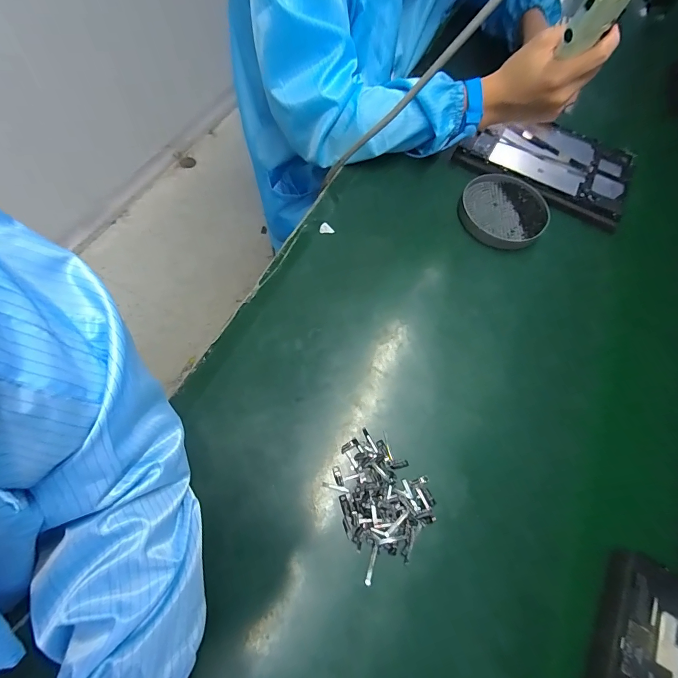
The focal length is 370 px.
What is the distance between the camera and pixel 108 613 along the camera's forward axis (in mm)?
228

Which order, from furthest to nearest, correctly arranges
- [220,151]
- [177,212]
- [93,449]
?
[220,151] → [177,212] → [93,449]

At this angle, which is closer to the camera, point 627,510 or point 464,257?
point 627,510

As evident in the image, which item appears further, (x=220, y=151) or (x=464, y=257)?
(x=220, y=151)

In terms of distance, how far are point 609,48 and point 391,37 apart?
10.47 inches

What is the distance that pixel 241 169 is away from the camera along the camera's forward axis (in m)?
1.54

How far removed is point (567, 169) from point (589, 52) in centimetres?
16.3

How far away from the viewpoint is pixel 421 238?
477 mm

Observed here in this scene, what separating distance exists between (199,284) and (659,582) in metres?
1.32

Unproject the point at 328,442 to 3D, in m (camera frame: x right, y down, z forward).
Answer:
(-0.010, 0.100, 0.353)

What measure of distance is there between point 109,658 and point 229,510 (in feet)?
0.41

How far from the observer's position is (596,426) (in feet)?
1.32

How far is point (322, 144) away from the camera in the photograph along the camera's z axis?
0.50 metres

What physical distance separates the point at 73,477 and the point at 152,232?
138.7cm

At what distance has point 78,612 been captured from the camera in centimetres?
22.7

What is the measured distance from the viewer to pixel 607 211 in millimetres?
498

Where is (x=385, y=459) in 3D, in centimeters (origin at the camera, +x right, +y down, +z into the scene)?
(4.4, 11.3, 34.4)

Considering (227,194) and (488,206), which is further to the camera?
(227,194)

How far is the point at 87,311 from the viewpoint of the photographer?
0.718 feet

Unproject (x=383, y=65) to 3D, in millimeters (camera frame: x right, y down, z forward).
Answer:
(61, -375, 503)

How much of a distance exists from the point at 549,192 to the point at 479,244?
5.57 inches

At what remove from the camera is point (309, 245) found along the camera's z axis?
452 mm

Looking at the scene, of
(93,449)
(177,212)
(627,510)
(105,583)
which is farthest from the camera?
(177,212)
